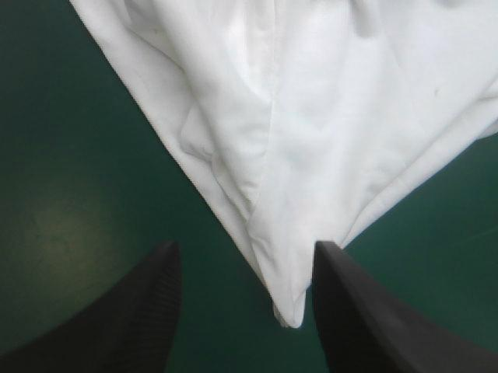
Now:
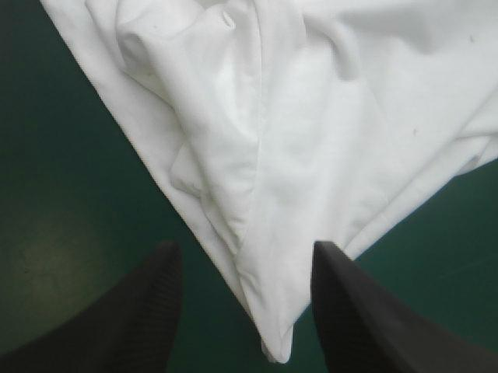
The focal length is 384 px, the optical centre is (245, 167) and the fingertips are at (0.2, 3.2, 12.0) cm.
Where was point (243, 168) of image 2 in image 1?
[256, 130]
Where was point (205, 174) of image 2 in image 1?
[216, 137]
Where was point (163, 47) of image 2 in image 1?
out of view
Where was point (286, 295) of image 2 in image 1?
[300, 260]
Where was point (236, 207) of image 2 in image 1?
[248, 170]
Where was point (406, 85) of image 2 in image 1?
[428, 41]
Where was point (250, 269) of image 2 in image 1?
[263, 234]
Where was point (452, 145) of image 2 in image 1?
[475, 107]
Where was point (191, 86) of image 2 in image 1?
[200, 41]
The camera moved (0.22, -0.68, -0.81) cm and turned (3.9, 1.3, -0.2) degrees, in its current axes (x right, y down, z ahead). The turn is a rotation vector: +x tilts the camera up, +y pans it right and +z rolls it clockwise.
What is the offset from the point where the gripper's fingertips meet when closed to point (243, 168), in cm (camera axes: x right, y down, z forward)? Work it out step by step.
Same point in image 1: (256, 130)
Lens distortion: small
With the camera's turn undone = (256, 130) rotated by (-3.9, -1.3, 0.2) degrees = (247, 156)
Parallax in y = 156 - 168 = -12 px
Pixels from centre = 156 - 167 = -11 px
Depth = (focal length * move down - pixels from centre * move ahead) / parallax = (384 * (-0.68) - (-11) * (-0.81)) / (-12) = (-261.12 - 8.91) / (-12) = -270.03 / (-12) = 22.5 cm
Right of the camera = (x - centre x) * depth / focal length = (243 - 245) * 22.5 / 384 = -0.1 cm
Down from the camera = (y - centre y) * depth / focal length = (168 - 167) * 22.5 / 384 = 0.1 cm
Offset = (right, down, depth) - fingertips = (-0.1, 0.1, 22.5) - (0.2, 3.2, 12.0) = (-0.3, -3.1, 10.5) cm
Is that point where the fingertips would close? no
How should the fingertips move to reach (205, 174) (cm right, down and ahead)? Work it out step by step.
Same point in image 1: (216, 137)
Lens distortion: small
With the camera's turn undone = (216, 137) rotated by (-3.9, -1.3, 0.2) degrees = (207, 163)
Parallax in y = 163 - 174 = -11 px
Pixels from centre = 163 - 167 = -4 px
Depth = (focal length * move down - pixels from centre * move ahead) / parallax = (384 * (-0.68) - (-4) * (-0.81)) / (-11) = (-261.12 - 3.24) / (-11) = -264.36 / (-11) = 24.0 cm
Right of the camera = (x - centre x) * depth / focal length = (205 - 245) * 24.0 / 384 = -2.5 cm
Down from the camera = (y - centre y) * depth / focal length = (174 - 167) * 24.0 / 384 = 0.4 cm
Offset = (right, down, depth) - fingertips = (-2.5, 0.4, 24.0) - (0.2, 3.2, 12.0) = (-2.7, -2.8, 12.0) cm
Is that point where the fingertips would close? no
